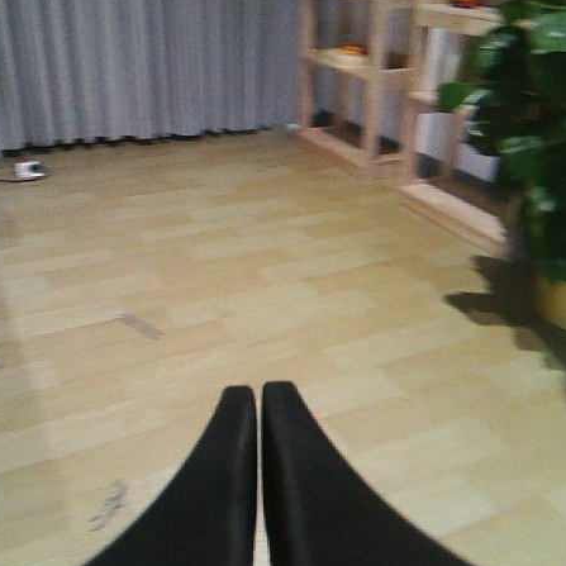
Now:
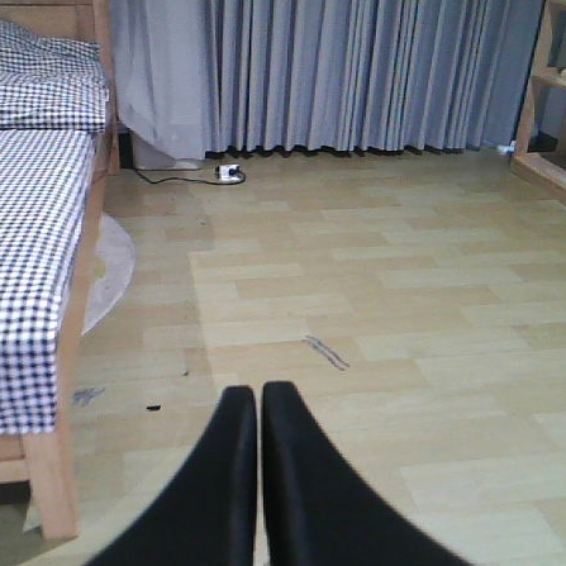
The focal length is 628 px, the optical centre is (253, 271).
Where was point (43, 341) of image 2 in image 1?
out of view
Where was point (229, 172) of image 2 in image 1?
[30, 169]
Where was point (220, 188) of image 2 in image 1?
[22, 185]
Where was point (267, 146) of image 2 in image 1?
[67, 140]
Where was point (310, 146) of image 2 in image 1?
[111, 137]
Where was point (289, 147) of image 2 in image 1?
[89, 139]
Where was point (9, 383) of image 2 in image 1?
out of view
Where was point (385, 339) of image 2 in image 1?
[194, 306]
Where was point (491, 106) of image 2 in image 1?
[275, 89]
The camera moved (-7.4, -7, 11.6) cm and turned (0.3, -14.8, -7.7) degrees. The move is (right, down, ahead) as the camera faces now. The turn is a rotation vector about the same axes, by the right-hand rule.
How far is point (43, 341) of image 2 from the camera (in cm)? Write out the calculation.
In image 1: out of view, so can't triangulate
Estimated depth ≈ 98.5 cm
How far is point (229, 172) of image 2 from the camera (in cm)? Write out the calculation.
In image 1: (30, 169)
Lens distortion: small
Without the rotation = (30, 169) rotated by (-0.3, 14.8, 7.7) degrees = (215, 161)
Shift in x = 215 - 229 = -14 px
Pixels from centre = 215 - 253 = -38 px
Depth = (focal length · move right - pixels from centre · move ahead) / shift = (628 · (-7.4) - (-38) · 11.6) / (-14) = (-4647.2 - (-440.8)) / (-14) = -4206.4 / (-14) = 300.5 cm
